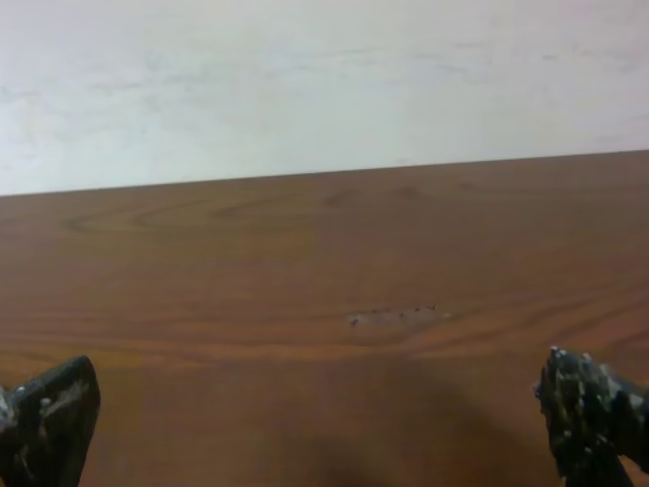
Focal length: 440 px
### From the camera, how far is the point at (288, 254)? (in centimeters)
44.9

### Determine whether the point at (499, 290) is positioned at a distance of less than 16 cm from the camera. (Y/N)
N

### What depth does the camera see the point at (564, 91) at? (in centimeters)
56.6

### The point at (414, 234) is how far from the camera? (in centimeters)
46.3

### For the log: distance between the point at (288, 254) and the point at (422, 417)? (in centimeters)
21.9

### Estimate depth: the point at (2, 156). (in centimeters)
60.8

